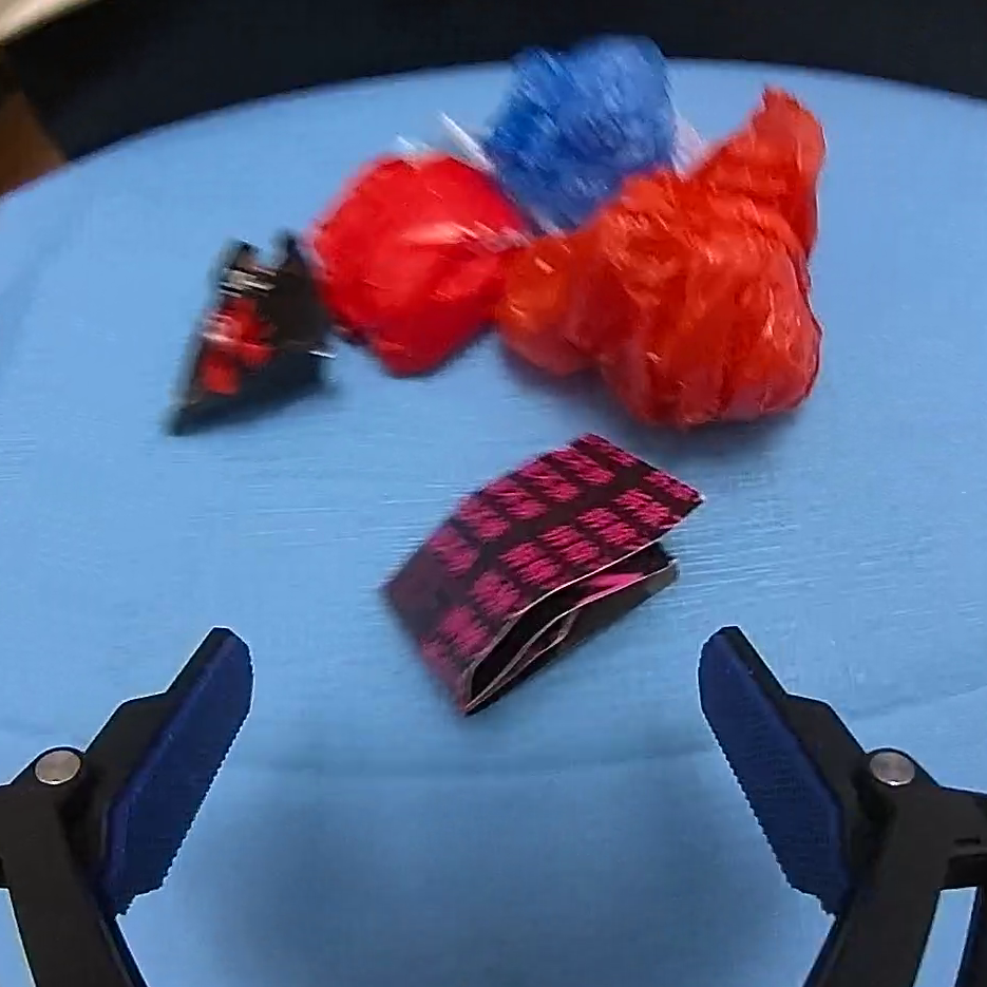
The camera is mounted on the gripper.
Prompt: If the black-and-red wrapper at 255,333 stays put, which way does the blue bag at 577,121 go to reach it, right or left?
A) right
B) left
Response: B) left

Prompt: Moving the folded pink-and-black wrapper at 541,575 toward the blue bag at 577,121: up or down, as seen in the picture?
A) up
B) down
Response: A) up

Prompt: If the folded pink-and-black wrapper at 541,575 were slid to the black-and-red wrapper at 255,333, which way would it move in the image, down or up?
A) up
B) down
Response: A) up

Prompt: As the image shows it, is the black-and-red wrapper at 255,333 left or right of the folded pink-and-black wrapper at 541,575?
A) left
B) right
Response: A) left

